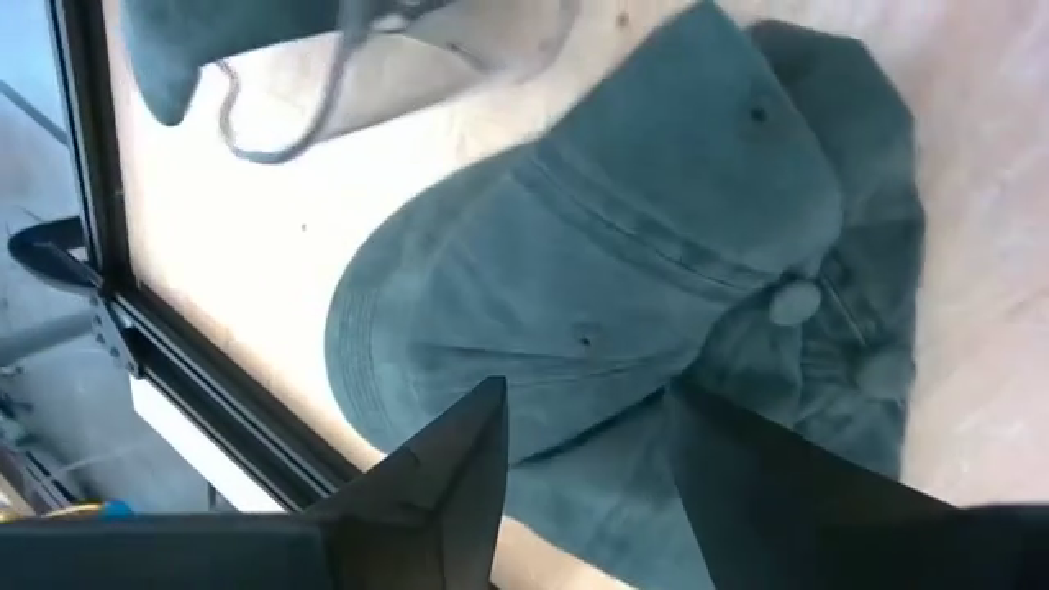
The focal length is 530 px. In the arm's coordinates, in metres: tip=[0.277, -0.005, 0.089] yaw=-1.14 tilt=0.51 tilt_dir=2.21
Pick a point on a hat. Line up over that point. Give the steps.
Hat: pixel (554, 272)
Spot straight below the gripper: (604, 359)
Offset right in the picture ≈ -0.014 m
Offset up in the picture ≈ 0.018 m
Picture right, in the arm's axes = (cos(yaw), sin(yaw)) = (cos(-1.14), sin(-1.14)) = (0.418, -0.909)
Picture up, in the arm's axes = (-sin(yaw), cos(yaw)) = (0.909, 0.418)
Move = offset right × picture right + offset up × picture up = -0.014 × (0.418, -0.909) + 0.018 × (0.909, 0.418) = (0.011, 0.020) m
Target = tip + move = (0.277, -0.005) + (0.011, 0.020) = (0.288, 0.015) m
Length of the move = √(0.011² + 0.020²) = 0.023 m
Already lined up (within 0.02 m)? 0.023 ≥ 0.02, so no
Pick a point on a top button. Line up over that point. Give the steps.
Top button: pixel (795, 297)
Spot straight below the gripper: (604, 359)
Offset right in the picture ≈ 0.036 m
Offset up in the picture ≈ 0.011 m
Picture right, in the arm's axes = (cos(yaw), sin(yaw)) = (cos(-1.14), sin(-1.14)) = (0.418, -0.909)
Picture up, in the arm's axes = (-sin(yaw), cos(yaw)) = (0.909, 0.418)
Move = offset right × picture right + offset up × picture up = 0.036 × (0.418, -0.909) + 0.011 × (0.909, 0.418) = (0.025, -0.028) m
Target = tip + move = (0.277, -0.005) + (0.025, -0.028) = (0.302, -0.033) m
Length of the move = √(0.025² + (-0.028)²) = 0.038 m
Already lined up (within 0.02 m)? 0.038 ≥ 0.02, so no
